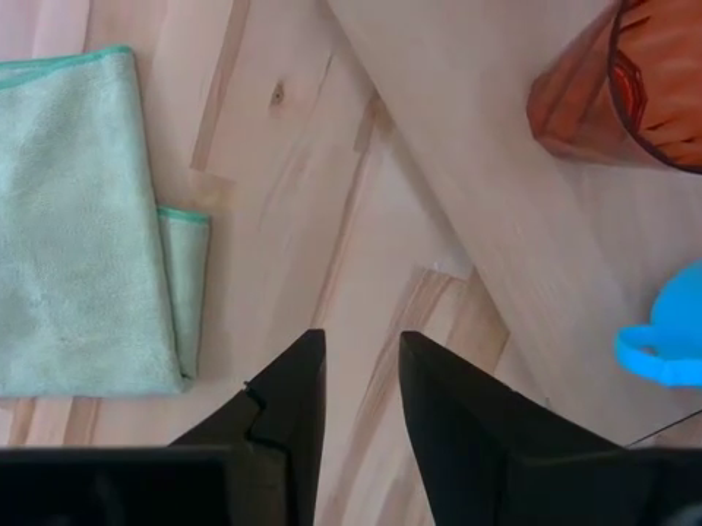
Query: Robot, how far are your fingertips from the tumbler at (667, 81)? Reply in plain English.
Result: The Euclidean distance from the gripper fingertips to the tumbler at (667, 81) is 0.251 metres.
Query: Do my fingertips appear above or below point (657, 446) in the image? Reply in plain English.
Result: In the image, the fingertips are above point (657, 446).
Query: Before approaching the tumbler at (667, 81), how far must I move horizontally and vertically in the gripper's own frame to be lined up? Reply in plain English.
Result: The alignment correction needed for the tumbler at (667, 81) in the gripper's own frame is 0.173 metres to the right and 0.064 metres up.
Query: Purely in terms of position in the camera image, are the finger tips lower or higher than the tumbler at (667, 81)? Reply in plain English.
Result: The finger tips are lower in the camera image.
